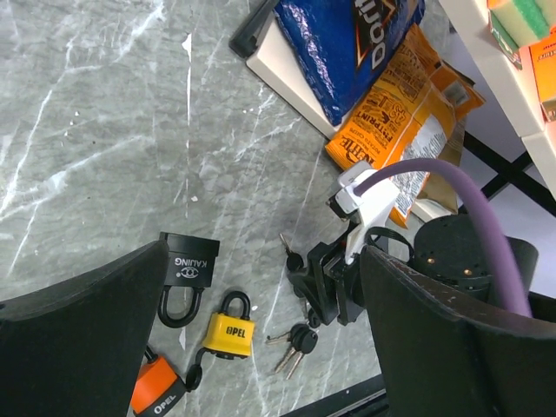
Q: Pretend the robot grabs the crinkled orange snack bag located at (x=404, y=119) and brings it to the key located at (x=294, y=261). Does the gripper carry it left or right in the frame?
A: Left
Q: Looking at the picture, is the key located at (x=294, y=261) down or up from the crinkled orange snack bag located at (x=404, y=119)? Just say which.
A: Down
